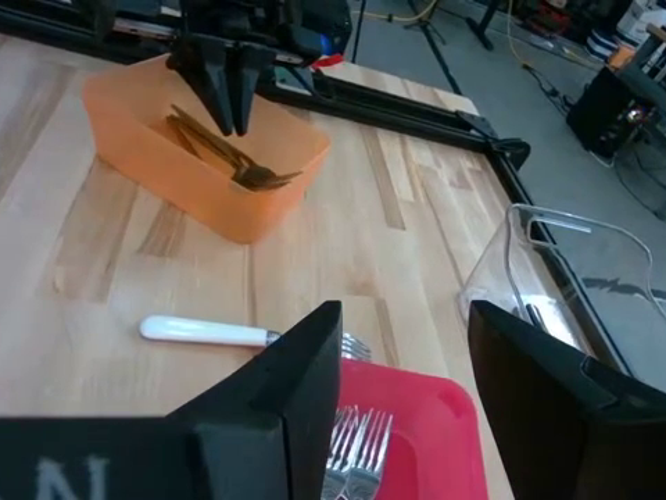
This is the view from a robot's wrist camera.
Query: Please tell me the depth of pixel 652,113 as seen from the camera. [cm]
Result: approx. 287.1 cm
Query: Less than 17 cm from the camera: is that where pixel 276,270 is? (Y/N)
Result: N
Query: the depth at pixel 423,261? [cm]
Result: approx. 45.9 cm
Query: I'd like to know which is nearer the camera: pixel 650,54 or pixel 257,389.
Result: pixel 257,389
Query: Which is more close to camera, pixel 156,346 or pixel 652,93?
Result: pixel 156,346
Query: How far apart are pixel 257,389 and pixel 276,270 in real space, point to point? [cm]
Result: approx. 32.8 cm
